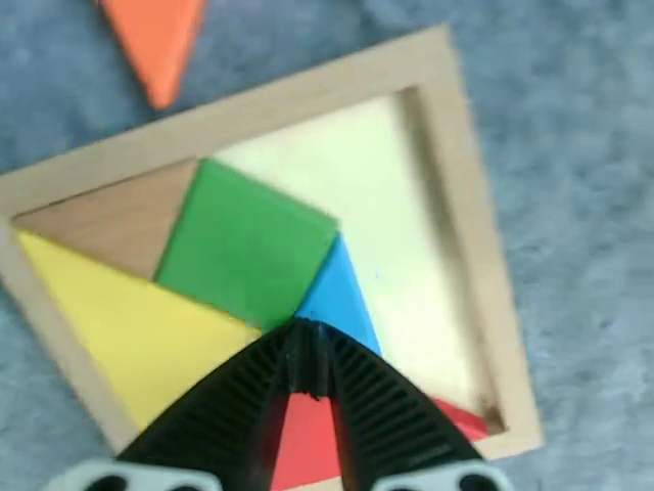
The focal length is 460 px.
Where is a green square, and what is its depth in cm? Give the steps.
Position in the image: (246, 247)
Edge pixels: (179, 219), (315, 280)
Apparent size = √((315 − 179)² + (280 − 219)²) = 149 px
Actual size ≈ 3.5 cm
Distance from the camera = focal length × actual size ÷ apparent size = 460 × 3.5 ÷ 149 = 10.8 cm
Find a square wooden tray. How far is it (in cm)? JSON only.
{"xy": [257, 97], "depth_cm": 9.8}
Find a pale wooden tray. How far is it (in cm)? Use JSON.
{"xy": [465, 174], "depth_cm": 10.6}
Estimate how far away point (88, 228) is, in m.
0.108
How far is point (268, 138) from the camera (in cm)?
10.7
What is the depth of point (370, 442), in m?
0.084
